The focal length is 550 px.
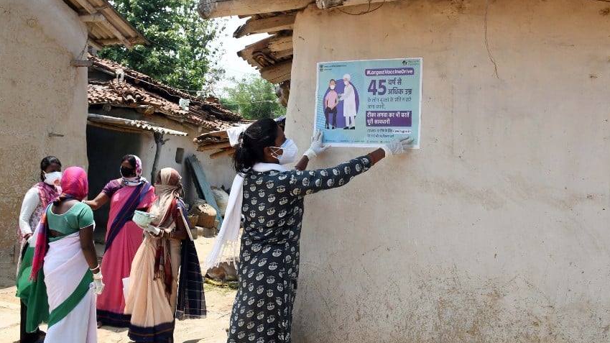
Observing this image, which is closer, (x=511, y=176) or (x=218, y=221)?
(x=511, y=176)

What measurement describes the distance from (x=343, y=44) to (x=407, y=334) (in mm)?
1838

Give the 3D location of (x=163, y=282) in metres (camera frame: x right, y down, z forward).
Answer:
(-1.23, 0.97, 4.79)

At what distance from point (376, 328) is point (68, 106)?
6976 millimetres

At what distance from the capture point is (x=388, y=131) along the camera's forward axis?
3343 mm

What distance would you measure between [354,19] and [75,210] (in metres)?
2.38

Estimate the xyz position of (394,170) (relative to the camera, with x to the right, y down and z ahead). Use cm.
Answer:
(55, 0, 332)

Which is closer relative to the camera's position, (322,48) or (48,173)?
(322,48)

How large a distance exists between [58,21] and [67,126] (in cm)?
158

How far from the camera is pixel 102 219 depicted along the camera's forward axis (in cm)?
1170

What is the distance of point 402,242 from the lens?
328cm

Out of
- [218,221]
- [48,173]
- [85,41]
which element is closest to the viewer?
[48,173]

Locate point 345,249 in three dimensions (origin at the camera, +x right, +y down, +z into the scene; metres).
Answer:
(0.25, 0.49, 3.43)

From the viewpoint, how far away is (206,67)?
70.5 feet

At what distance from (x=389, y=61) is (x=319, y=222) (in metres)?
1.10

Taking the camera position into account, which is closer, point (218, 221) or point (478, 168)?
point (478, 168)

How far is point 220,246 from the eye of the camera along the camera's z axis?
3.24 metres

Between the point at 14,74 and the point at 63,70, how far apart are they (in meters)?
0.98

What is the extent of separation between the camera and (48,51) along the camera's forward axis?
814 cm

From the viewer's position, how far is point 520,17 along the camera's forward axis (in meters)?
3.10

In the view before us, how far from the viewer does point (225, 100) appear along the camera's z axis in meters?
33.7

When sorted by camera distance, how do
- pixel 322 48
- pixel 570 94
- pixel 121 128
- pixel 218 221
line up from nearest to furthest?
pixel 570 94 → pixel 322 48 → pixel 121 128 → pixel 218 221

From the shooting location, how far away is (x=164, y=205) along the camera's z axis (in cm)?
487
